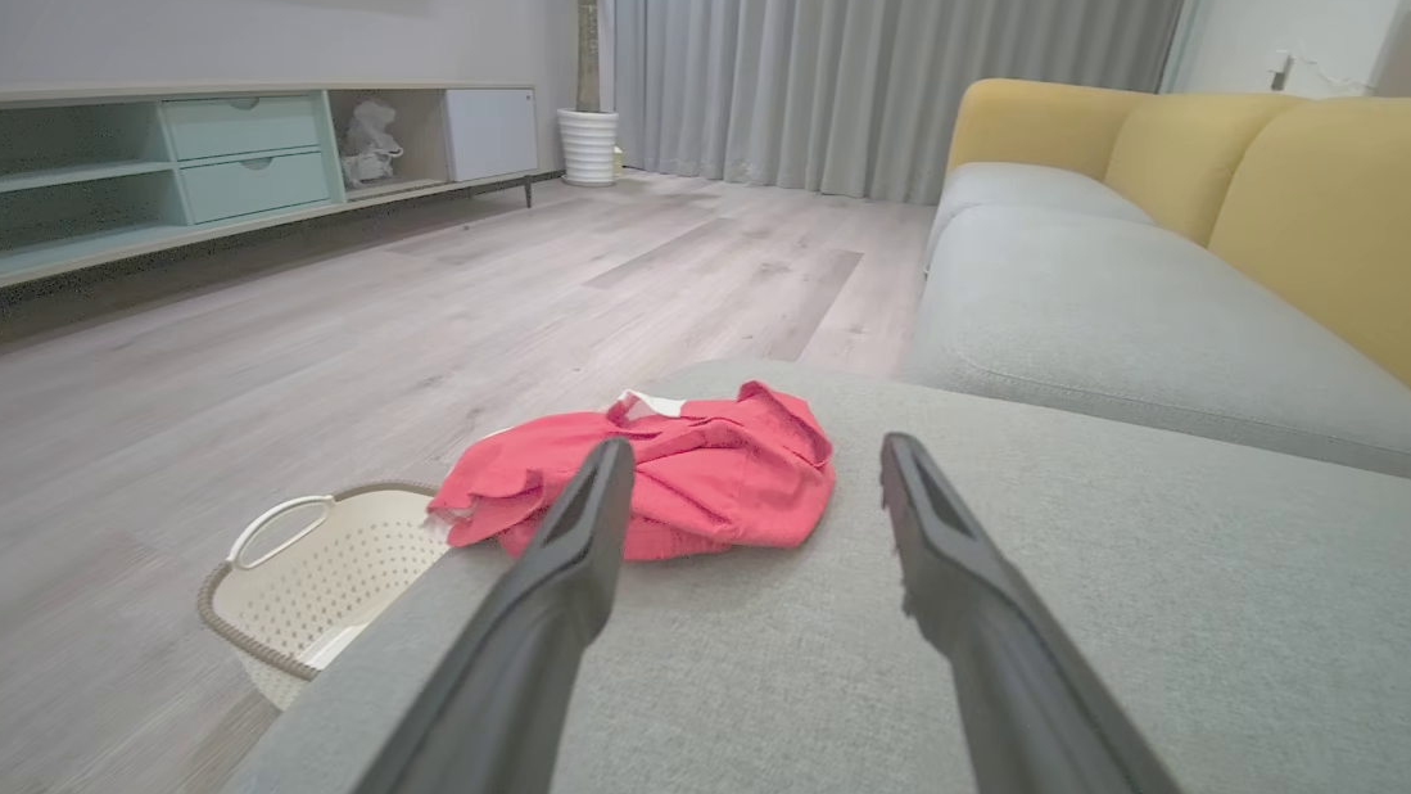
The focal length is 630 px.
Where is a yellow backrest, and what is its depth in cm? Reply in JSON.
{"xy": [1394, 221], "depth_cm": 84.9}
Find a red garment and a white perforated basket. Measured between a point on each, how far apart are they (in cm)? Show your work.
Red garment: at (732, 487), depth ≈ 31.8 cm
White perforated basket: at (293, 600), depth ≈ 66.1 cm
Difference in the image plane ≈ 51.5 cm
Depth difference = 66.1 − 31.8 = 34.3 cm
Straight-line distance = √(difference in the image plane² + depth difference²) = √(51.5² + 34.3²) = 61.9 cm
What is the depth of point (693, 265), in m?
2.177
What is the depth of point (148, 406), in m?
1.103
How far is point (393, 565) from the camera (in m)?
0.745
